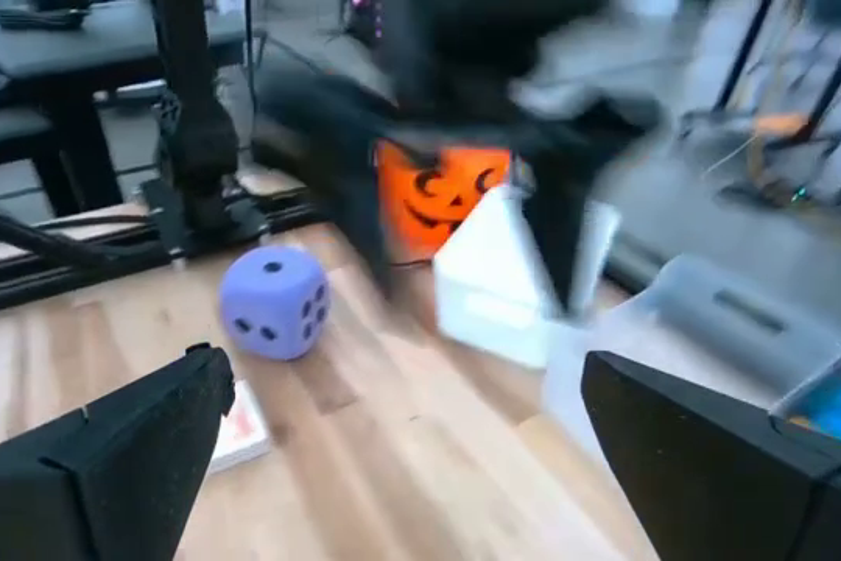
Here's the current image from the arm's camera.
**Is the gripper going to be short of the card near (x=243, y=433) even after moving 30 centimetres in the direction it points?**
No

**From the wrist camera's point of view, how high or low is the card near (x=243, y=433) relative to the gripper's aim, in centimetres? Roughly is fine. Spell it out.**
Down by nineteen centimetres

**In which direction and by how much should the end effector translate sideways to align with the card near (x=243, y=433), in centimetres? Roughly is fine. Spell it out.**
Left by ten centimetres

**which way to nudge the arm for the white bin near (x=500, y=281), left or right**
Right

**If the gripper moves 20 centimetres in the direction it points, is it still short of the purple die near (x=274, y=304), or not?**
Yes

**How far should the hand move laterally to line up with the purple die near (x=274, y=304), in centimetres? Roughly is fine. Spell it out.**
Left by eight centimetres

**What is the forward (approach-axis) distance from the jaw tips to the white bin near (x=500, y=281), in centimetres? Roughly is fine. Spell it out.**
Thirty-two centimetres

